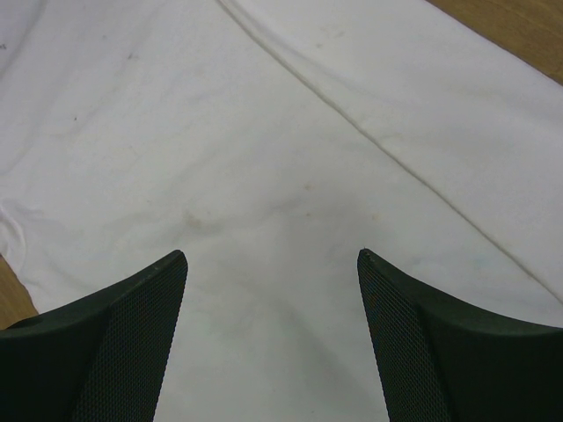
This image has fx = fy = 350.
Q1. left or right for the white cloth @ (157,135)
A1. Left.

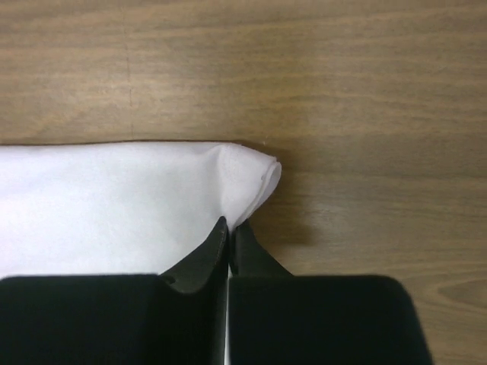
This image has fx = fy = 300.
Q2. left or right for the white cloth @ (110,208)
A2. Left.

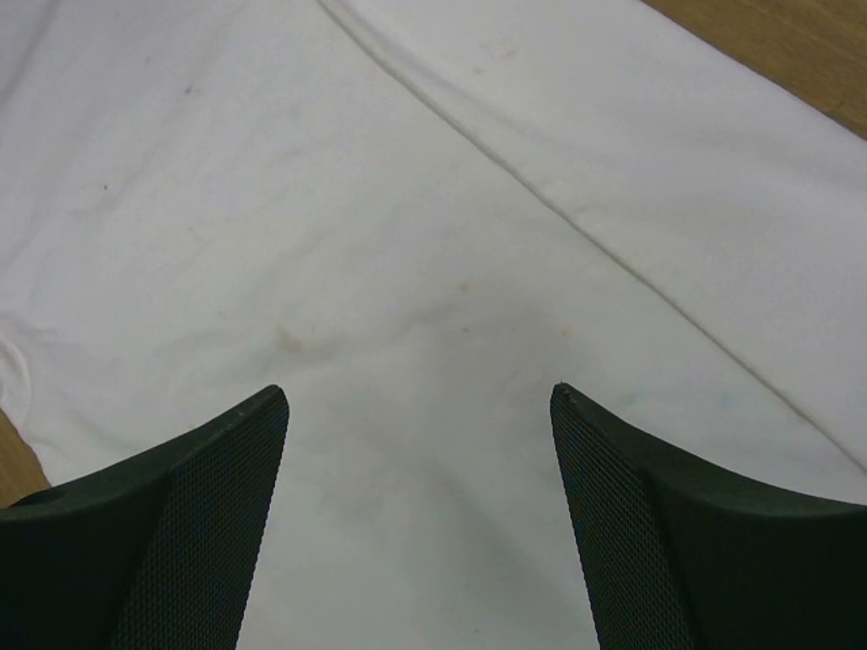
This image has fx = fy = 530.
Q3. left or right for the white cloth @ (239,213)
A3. Left.

